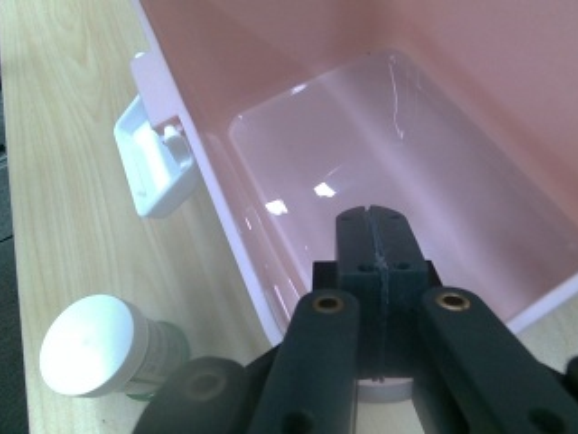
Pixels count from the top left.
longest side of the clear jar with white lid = 0.063 m
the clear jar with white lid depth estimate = 0.158 m
